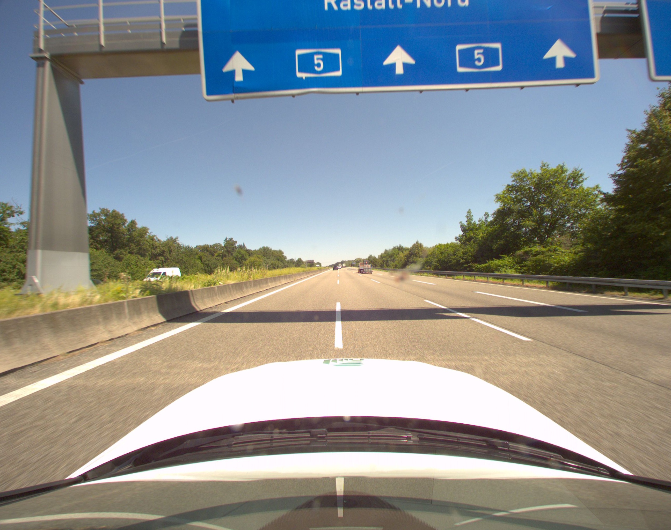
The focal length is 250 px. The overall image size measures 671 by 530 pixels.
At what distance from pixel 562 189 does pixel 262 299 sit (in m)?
26.4

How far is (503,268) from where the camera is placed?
75.9ft

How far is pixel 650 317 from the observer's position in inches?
264

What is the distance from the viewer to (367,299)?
11.8 meters

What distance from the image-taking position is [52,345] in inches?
171

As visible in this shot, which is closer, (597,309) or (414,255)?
(597,309)

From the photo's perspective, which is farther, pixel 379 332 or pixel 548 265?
pixel 548 265

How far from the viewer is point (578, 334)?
5.30 metres

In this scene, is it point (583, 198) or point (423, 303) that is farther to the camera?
point (583, 198)

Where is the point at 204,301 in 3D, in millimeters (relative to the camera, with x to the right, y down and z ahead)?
(-5104, 1410, 9471)

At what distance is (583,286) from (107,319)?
2100cm

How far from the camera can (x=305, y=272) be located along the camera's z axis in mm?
39390

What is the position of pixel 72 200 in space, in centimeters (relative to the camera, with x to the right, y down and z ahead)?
(-704, -163, 660)

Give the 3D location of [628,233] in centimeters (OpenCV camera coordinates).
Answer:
(1472, -151, 1282)

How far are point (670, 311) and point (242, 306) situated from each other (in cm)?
1387

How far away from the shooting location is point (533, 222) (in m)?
22.7

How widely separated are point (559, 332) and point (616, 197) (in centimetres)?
1438

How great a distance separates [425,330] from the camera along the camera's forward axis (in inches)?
230

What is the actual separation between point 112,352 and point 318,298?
818 centimetres

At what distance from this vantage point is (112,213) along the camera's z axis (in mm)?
54197

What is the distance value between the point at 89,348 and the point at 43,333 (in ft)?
2.40

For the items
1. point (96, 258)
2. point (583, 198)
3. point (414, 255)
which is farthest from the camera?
point (414, 255)

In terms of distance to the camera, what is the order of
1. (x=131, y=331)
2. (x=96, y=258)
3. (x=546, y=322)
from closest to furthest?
(x=131, y=331), (x=546, y=322), (x=96, y=258)
